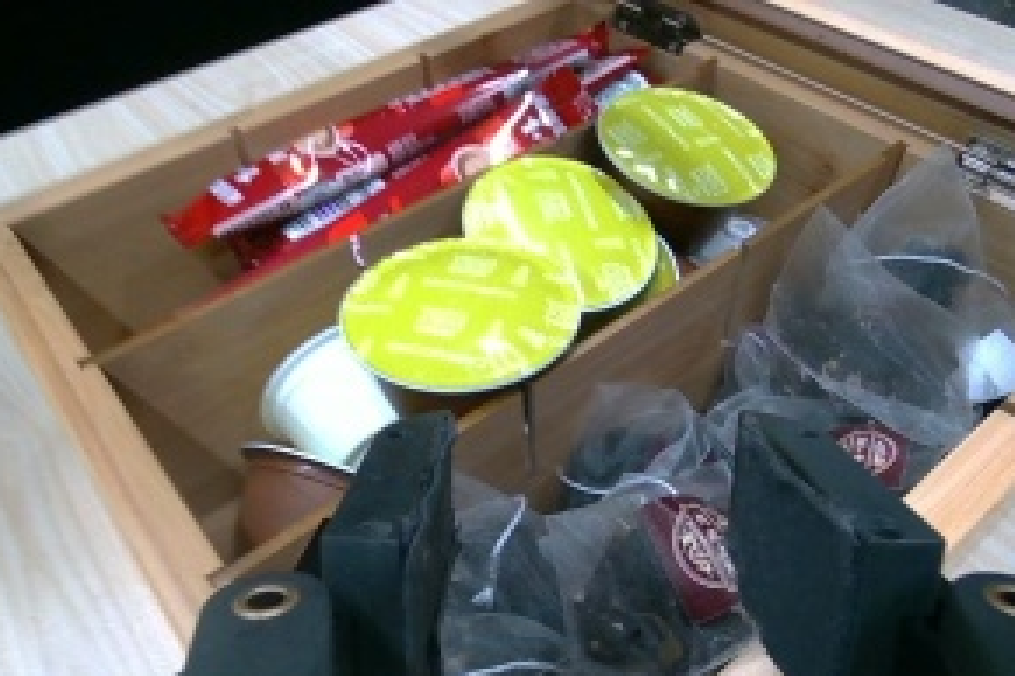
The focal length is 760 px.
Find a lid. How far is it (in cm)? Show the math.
Pixel: (460, 316)
Endpoints: (341, 315), (579, 315)
Size in the image = 579 − 341 = 238 px
True size ≈ 5.2 cm
Depth = focal length × true size / size in the image = 760 × 5.2 / 238 = 16.6 cm
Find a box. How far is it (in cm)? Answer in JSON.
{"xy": [155, 359], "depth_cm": 17.8}
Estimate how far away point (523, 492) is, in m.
0.18
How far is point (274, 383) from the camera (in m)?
0.19
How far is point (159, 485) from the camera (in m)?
0.15
